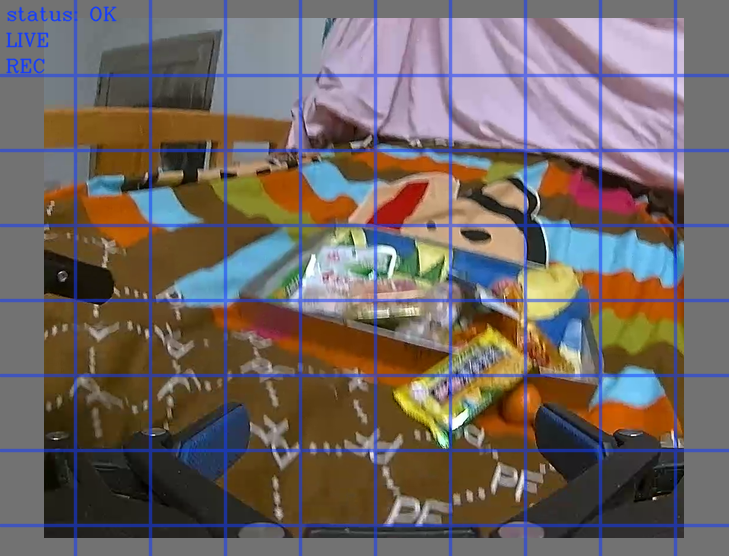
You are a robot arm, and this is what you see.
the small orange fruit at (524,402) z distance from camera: 324 mm
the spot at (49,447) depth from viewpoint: 71 mm
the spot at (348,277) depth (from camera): 504 mm
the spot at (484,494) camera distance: 234 mm
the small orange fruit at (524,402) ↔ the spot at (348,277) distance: 250 mm
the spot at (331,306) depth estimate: 452 mm
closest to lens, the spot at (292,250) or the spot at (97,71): The spot at (292,250)
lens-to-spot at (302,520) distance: 207 mm
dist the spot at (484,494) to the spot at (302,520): 108 mm
